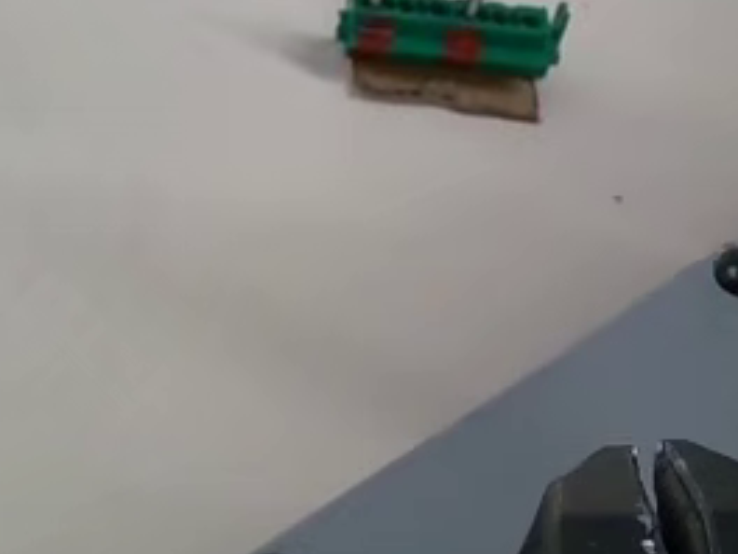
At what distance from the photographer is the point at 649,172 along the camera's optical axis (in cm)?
24.3

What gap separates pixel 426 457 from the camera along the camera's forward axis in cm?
12.5

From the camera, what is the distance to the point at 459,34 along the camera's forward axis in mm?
233

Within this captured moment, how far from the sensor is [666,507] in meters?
0.08

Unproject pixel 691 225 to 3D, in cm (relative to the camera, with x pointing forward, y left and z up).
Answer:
(23.4, -7.0, 1.2)

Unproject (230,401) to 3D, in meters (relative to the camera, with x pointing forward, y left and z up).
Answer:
(0.190, 0.023, -0.021)

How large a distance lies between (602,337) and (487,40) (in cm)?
12.1

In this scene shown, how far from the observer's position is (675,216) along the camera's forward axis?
23.5 centimetres

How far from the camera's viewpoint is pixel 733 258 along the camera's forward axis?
0.13 meters

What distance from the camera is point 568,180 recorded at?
23.8 cm

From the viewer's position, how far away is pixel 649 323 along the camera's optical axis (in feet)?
0.41

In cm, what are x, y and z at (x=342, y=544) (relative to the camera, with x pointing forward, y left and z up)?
(11.9, 0.3, -2.9)

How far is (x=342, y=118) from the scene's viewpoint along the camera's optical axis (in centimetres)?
23.9
